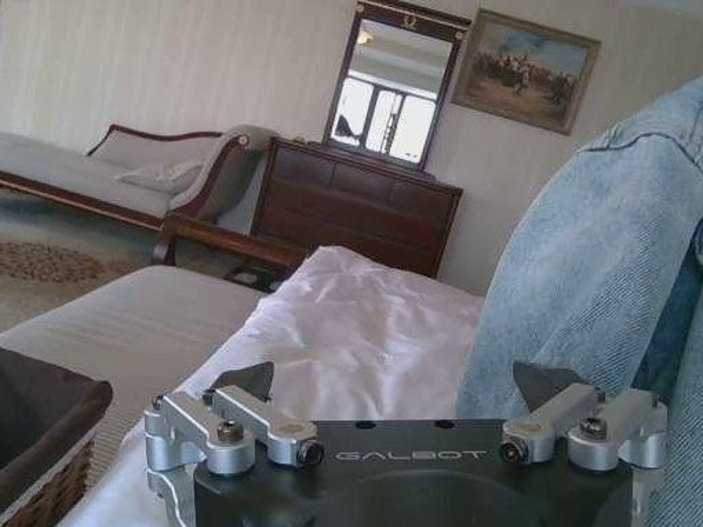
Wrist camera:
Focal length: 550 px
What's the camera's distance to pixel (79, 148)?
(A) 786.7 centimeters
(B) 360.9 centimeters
B

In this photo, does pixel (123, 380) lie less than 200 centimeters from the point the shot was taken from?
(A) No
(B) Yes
B

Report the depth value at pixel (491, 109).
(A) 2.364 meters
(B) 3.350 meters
B

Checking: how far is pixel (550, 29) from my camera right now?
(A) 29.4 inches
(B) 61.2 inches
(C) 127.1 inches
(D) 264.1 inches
C

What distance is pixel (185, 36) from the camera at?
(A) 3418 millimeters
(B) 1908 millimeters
A

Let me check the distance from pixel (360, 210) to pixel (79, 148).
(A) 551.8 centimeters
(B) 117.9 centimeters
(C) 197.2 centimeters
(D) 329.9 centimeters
C

